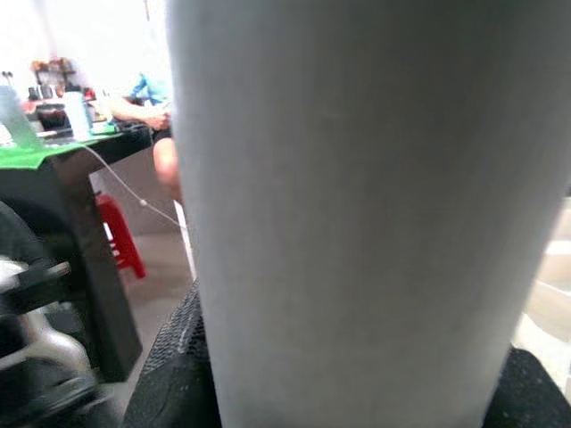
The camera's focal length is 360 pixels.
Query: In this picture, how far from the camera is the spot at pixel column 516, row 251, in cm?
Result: approx. 5.1 centimetres
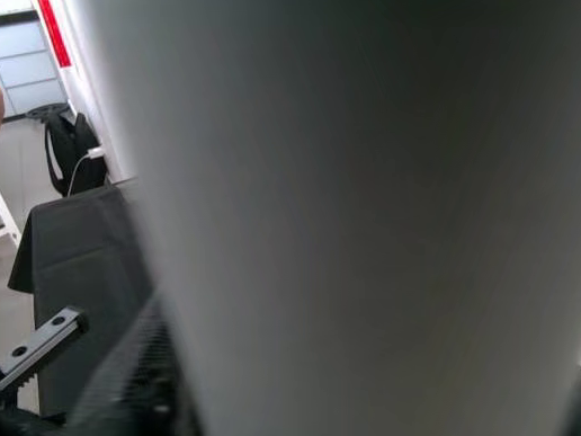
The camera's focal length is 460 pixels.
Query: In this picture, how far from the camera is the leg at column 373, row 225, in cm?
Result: approx. 4.9 centimetres
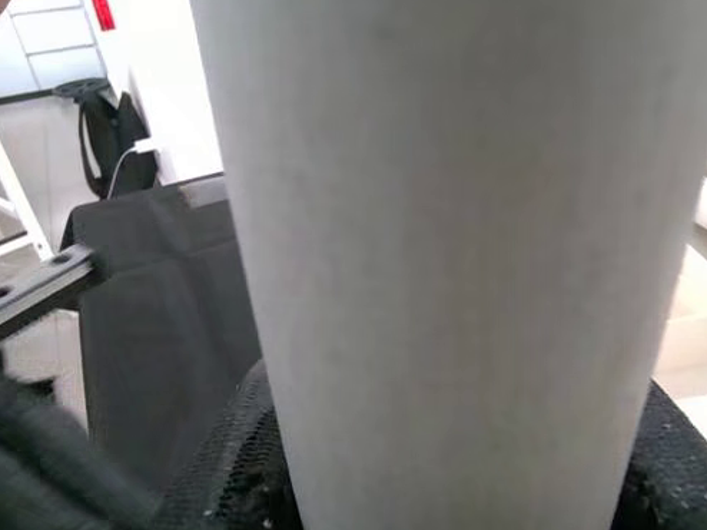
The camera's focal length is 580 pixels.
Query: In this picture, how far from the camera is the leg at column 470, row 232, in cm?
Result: approx. 4.4 centimetres
